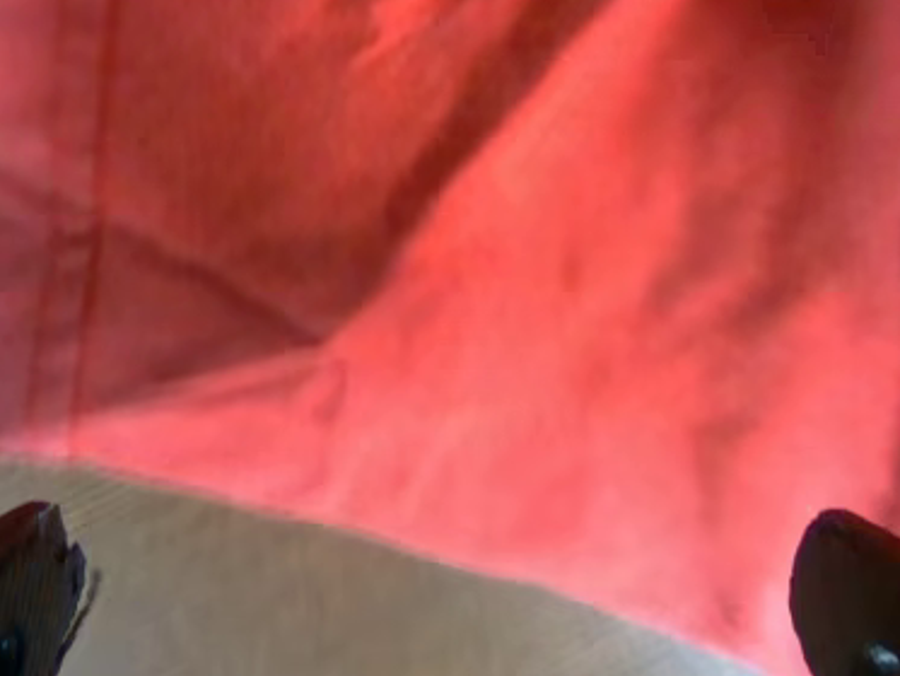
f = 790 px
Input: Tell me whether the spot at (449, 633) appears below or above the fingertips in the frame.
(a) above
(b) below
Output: b
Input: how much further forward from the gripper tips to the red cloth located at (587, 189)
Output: 6 centimetres.
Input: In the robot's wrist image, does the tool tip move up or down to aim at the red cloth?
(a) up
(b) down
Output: a
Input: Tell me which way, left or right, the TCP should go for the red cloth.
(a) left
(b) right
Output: b
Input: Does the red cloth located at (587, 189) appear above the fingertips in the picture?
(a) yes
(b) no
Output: a
